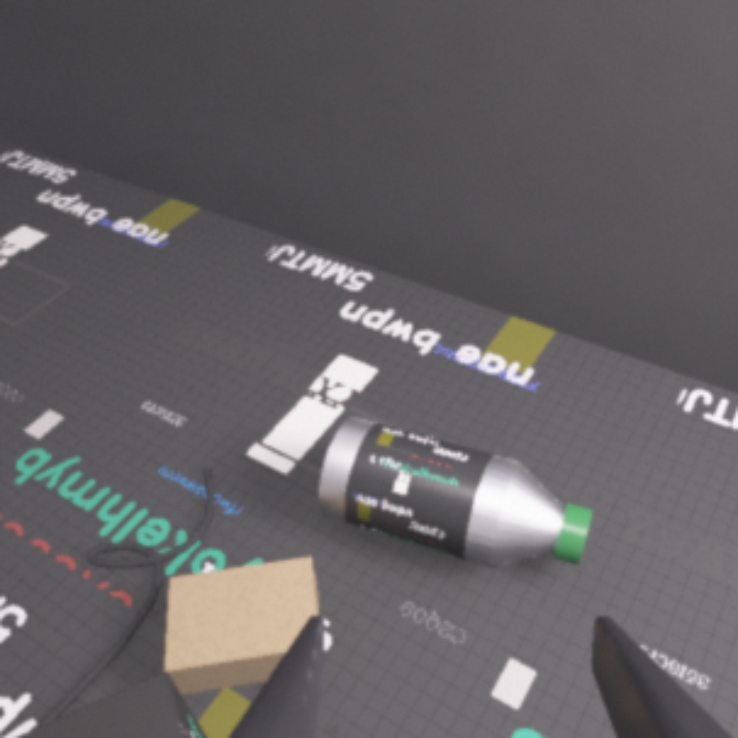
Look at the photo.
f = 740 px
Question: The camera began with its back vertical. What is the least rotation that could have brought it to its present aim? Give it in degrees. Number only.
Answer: 43

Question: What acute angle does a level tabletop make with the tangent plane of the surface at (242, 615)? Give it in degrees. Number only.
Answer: 0

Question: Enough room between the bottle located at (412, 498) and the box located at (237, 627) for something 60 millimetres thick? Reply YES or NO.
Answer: NO

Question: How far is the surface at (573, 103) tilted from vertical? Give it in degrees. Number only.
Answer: 0

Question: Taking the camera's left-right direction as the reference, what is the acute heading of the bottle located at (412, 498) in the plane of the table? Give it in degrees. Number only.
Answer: 23

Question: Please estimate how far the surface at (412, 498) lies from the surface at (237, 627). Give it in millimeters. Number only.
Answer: 108

